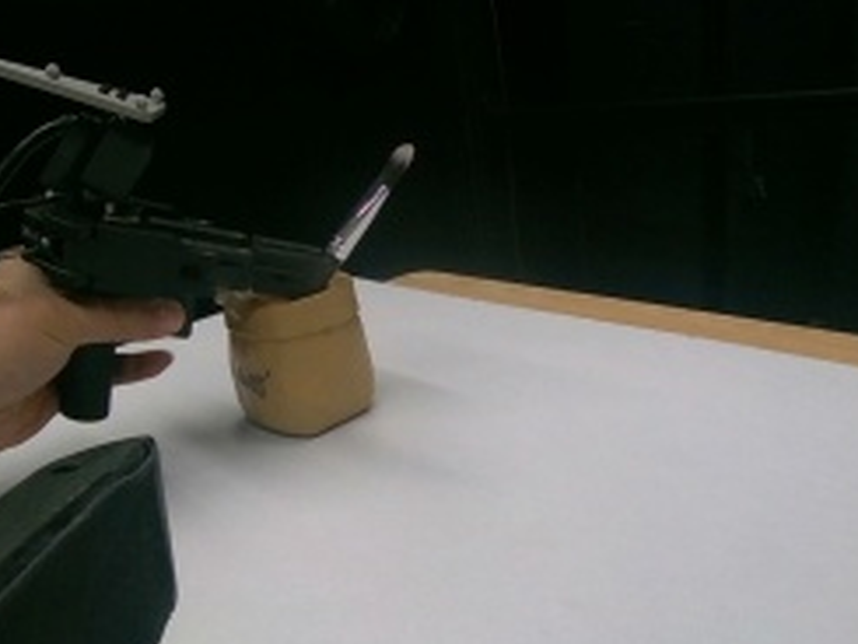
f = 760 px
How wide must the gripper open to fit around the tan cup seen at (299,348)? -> 2.9 in.
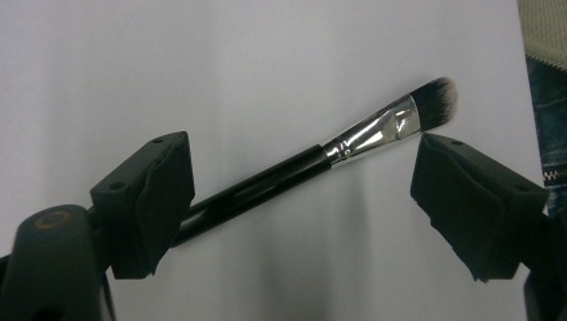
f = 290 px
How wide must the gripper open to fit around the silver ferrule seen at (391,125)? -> 0.6 in.
